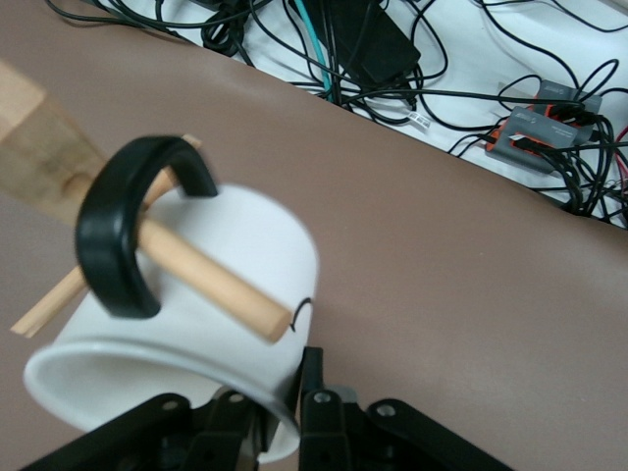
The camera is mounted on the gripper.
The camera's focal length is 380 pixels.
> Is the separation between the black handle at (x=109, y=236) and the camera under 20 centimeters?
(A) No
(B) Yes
B
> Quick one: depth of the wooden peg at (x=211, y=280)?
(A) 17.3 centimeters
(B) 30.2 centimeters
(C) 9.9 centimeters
C
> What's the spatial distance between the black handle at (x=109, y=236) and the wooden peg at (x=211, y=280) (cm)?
2.8 centimeters
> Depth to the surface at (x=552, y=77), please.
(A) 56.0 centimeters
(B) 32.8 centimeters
A
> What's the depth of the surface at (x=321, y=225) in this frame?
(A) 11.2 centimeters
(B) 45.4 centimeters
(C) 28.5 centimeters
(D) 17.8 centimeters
B
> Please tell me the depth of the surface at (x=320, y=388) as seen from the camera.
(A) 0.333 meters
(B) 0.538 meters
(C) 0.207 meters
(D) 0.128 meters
D
